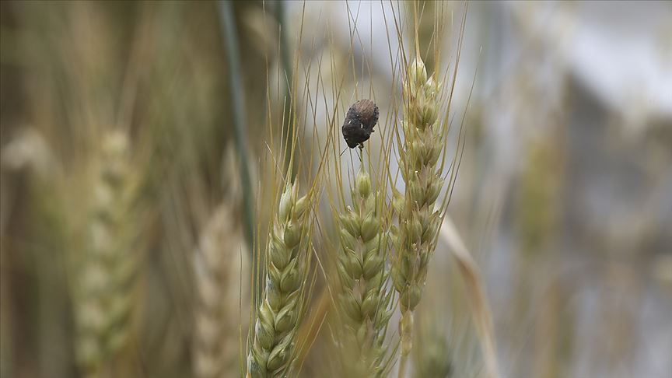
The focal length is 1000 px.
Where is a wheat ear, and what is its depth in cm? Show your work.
Position in the image: (417, 195)
Endpoints: (400, 375), (421, 60)
Apparent size = sqrt((421 - 400)**2 + (375 - 60)**2) = 316 px
Actual size ~ 6.9 cm
Depth = focal length * actual size / apparent size = 1000 * 6.9 / 316 = 21.8 cm
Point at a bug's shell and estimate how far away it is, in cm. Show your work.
Position in the image: (359, 122)
Endpoints: (349, 146), (369, 99)
Apparent size = sqrt((369 - 349)**2 + (146 - 99)**2) = 51 px
Actual size ~ 1.2 cm
Depth = focal length * actual size / apparent size = 1000 * 1.2 / 51 = 23.5 cm
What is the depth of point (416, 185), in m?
0.217
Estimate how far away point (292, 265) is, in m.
0.213
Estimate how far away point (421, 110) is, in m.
0.216
